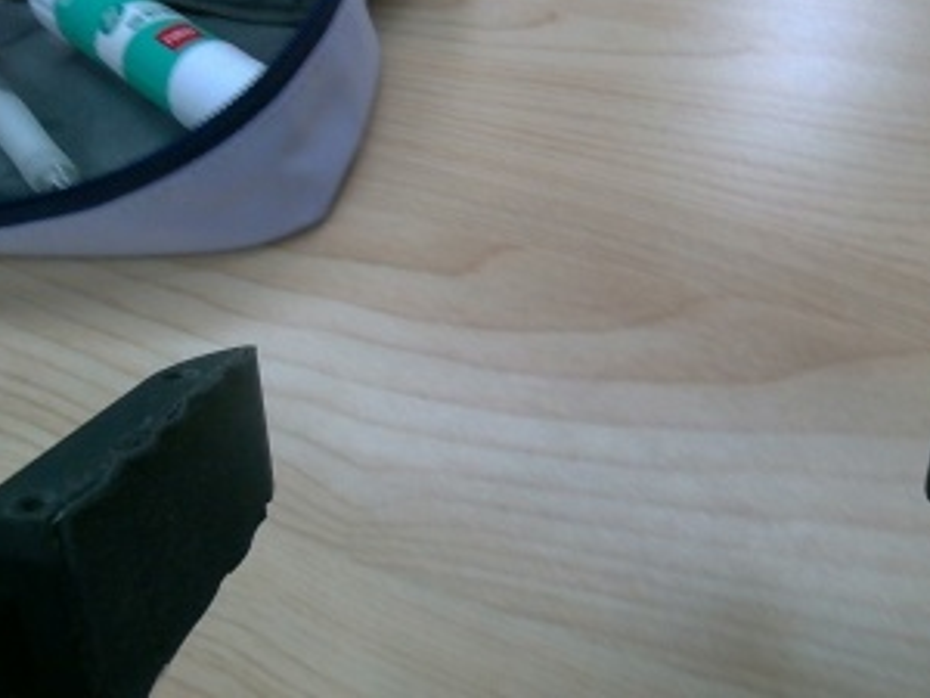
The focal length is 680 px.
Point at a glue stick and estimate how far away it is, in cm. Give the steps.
Location: (187, 69)
Edge pixels: (115, 71), (157, 2)
Apparent size = √((157 − 115)² + (71 − 2)²) = 81 px
Actual size ≈ 2.2 cm
Depth = focal length × actual size ÷ apparent size = 680 × 2.2 ÷ 81 = 18.5 cm
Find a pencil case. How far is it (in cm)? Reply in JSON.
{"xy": [224, 184], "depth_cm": 16.0}
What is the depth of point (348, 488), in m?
0.147
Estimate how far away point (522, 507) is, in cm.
14.4
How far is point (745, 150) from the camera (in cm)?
19.2
